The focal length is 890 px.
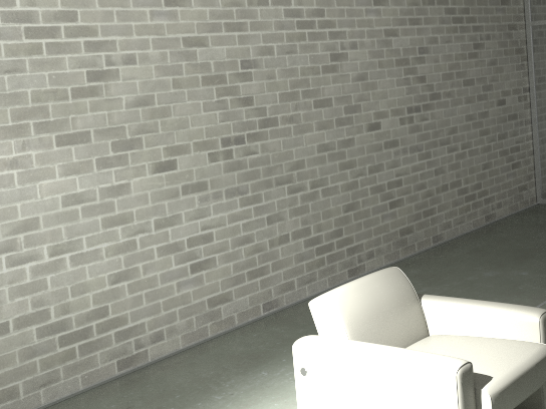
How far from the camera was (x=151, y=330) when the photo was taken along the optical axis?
5624mm

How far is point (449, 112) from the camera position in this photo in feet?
27.8

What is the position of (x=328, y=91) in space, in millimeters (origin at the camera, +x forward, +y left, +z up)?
(6992, -440, 892)

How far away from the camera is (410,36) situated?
7906 millimetres

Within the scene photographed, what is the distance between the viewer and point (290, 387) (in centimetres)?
501

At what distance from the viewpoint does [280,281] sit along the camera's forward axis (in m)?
6.59

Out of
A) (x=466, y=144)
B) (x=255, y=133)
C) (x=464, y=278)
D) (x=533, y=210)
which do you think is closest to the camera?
(x=255, y=133)

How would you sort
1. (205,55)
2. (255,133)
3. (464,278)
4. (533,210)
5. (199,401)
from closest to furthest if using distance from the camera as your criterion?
1. (199,401)
2. (205,55)
3. (255,133)
4. (464,278)
5. (533,210)

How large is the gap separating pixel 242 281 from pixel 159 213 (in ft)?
3.09

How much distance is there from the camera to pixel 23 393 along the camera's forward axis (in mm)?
4915

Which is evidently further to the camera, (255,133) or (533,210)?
(533,210)

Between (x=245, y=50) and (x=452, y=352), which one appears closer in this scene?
(x=452, y=352)

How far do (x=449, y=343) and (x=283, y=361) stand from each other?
1.46 metres

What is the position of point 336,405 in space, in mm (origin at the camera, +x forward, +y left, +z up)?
(3927, -275, -869)

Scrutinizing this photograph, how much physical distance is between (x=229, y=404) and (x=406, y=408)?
4.60 ft

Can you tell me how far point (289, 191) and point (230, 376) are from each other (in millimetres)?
1798

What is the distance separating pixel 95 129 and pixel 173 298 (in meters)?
1.24

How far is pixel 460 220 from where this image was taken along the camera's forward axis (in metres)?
8.69

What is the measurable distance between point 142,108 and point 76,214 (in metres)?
0.81

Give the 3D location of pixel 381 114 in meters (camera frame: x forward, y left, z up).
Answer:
(7.58, -0.93, 0.77)

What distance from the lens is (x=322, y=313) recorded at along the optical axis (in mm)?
4093

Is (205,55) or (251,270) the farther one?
(251,270)

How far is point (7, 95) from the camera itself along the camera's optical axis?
15.6 feet
